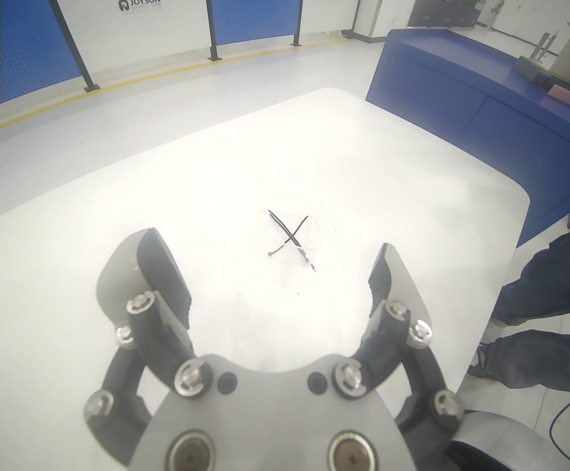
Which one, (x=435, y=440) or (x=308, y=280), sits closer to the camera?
(x=435, y=440)

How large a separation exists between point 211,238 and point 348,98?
579 mm

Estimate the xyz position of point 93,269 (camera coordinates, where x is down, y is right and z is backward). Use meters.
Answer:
(0.044, -0.240, -0.267)

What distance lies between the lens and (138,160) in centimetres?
38.7

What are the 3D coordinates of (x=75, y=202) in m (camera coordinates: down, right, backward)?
(-0.054, -0.324, -0.324)

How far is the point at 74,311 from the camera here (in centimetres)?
23.6

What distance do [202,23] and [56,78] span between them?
159.5cm

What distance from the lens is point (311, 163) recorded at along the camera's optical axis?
417 millimetres

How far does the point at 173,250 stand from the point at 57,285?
0.486 ft

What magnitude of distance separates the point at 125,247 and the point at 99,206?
12.58 inches

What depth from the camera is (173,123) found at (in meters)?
1.684

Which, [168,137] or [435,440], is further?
[168,137]

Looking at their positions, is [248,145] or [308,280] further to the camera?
[248,145]

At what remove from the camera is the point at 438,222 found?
0.354m

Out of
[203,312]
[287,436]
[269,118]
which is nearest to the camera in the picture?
[287,436]

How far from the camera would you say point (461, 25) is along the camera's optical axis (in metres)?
4.057

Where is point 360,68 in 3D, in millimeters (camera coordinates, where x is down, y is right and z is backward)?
(-2228, 1112, -2727)

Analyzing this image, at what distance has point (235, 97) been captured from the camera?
6.561ft

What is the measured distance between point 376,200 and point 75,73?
9.696ft

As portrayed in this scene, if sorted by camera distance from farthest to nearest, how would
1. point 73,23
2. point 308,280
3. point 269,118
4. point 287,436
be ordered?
point 73,23, point 269,118, point 308,280, point 287,436

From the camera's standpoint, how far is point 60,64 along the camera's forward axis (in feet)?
5.570

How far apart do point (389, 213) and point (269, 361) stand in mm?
294

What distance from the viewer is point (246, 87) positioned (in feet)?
7.038
